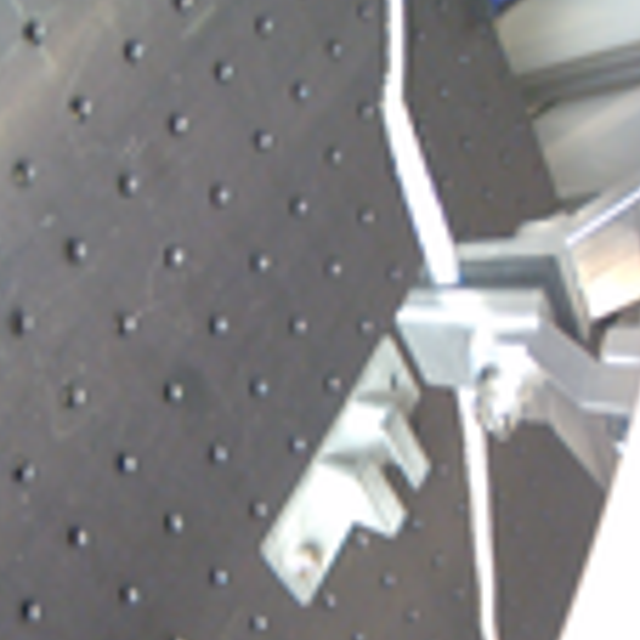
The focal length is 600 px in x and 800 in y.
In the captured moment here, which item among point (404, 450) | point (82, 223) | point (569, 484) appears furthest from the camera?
point (569, 484)

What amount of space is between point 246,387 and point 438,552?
0.124 m

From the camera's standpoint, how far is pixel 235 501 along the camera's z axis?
20.8cm

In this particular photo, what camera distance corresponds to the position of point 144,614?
0.187 metres

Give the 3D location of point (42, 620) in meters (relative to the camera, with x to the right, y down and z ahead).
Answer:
(-0.086, 0.070, 0.166)

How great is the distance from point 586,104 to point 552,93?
97mm

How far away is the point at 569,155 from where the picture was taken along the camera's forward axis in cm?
111.0

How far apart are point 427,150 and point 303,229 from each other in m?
0.077

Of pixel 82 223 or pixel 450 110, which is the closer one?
pixel 82 223

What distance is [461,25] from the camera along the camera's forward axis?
0.284 metres

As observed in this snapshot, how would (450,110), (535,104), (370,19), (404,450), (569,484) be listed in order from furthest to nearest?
(535,104), (569,484), (450,110), (370,19), (404,450)

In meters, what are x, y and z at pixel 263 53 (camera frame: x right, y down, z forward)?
(-0.021, -0.073, 0.213)

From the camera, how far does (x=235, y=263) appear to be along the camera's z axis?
0.679 feet

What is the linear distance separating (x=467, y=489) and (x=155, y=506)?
0.161m

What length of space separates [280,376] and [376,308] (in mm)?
51

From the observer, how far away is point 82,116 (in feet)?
0.580

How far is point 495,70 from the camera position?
0.987ft

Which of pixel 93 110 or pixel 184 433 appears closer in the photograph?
pixel 93 110

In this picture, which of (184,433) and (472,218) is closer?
(184,433)

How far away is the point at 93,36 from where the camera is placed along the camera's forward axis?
6.86 inches

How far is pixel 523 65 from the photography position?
40.64 inches

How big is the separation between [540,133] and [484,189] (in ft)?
3.028

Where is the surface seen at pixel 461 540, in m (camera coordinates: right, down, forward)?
(0.070, 0.082, 0.287)
